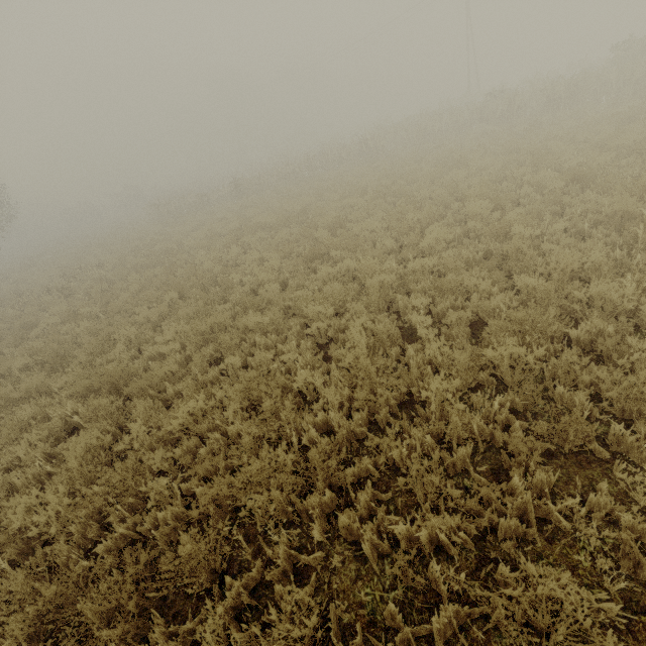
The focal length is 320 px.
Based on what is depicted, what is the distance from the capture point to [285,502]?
353 cm

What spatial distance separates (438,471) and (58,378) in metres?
8.38

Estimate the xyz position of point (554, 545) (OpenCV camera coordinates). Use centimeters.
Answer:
(199, 191, 278)

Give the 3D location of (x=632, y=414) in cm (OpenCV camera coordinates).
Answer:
(330, 97, 344)

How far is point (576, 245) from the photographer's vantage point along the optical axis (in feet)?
19.8

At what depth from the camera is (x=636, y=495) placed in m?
2.91

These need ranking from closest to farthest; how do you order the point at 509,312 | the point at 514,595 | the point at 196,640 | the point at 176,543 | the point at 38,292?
the point at 514,595 < the point at 196,640 < the point at 176,543 < the point at 509,312 < the point at 38,292

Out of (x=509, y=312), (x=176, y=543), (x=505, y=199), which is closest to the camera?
(x=176, y=543)

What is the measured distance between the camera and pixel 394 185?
13.6 meters

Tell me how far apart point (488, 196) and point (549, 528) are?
907cm

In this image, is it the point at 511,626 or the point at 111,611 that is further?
the point at 111,611

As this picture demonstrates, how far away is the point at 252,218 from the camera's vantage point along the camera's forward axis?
53.3ft

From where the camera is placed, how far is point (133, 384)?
5.83 meters

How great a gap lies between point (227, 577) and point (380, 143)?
26.1m

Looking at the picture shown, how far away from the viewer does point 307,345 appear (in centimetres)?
587

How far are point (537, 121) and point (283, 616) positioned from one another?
21.8 meters

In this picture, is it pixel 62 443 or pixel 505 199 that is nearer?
pixel 62 443

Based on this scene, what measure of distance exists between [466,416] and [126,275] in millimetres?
14886

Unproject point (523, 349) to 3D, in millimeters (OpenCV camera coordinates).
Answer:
(2382, 318, 3840)

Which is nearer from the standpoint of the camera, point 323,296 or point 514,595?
point 514,595
